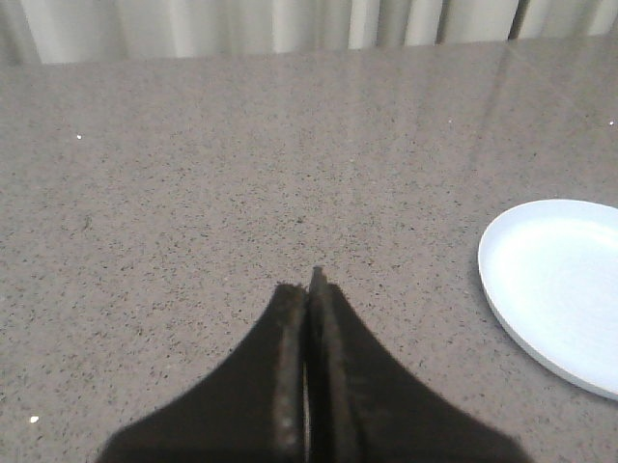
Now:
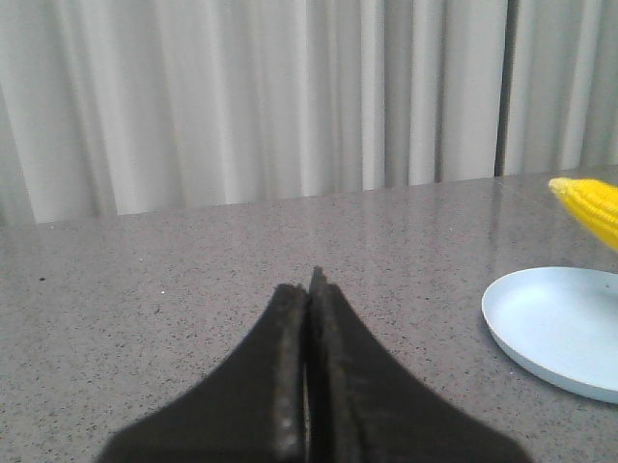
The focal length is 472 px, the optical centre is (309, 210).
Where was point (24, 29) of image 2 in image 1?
out of view
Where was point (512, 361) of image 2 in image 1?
[503, 328]
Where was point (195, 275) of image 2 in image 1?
[135, 171]
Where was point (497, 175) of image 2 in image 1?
[512, 36]
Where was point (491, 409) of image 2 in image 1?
[474, 398]
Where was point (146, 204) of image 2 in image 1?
[74, 51]
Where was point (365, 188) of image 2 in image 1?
[351, 46]
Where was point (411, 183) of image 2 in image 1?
[408, 42]
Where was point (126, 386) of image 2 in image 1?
[44, 341]
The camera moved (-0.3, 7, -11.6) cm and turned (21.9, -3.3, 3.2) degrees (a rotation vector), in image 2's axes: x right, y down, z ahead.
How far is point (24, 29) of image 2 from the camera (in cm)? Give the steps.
Match in image 1: out of view, so can't triangulate
Depth ~ 67.6 cm
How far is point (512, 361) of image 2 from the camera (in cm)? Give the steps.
Match in image 1: (503, 328)
Lens distortion: small
Without the rotation = (503, 328) rotated by (-21.9, 3.3, -3.2) degrees = (592, 544)
Parallax in y = 544 - 361 = 183 px
Pixels from centre = 544 - 210 = 334 px
Depth = (focal length * move down - pixels from centre * move ahead) / parallax = (472 * 7 - 334 * (-11.6)) / 183 = (3304 - (-3874.4)) / 183 = 7178.4 / 183 = 39.2 cm
